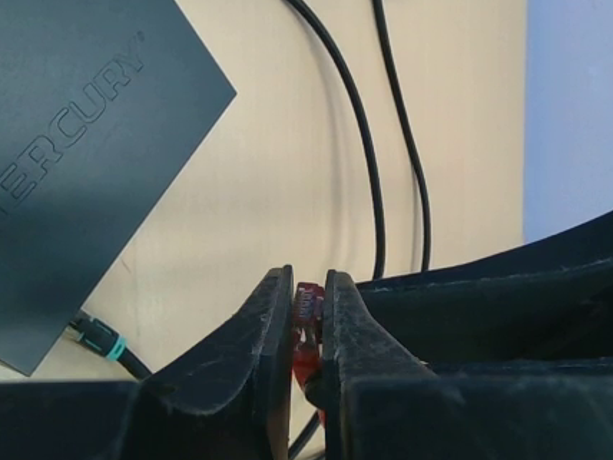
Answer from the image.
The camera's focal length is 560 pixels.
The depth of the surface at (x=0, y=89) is 19.3cm.
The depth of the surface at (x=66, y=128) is 21.2cm.
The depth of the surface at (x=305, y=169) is 36.5cm.
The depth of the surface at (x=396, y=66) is 45.0cm.
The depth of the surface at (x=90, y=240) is 22.3cm.
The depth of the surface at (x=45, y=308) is 21.0cm.
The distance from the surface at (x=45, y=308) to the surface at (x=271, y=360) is 15.4cm.
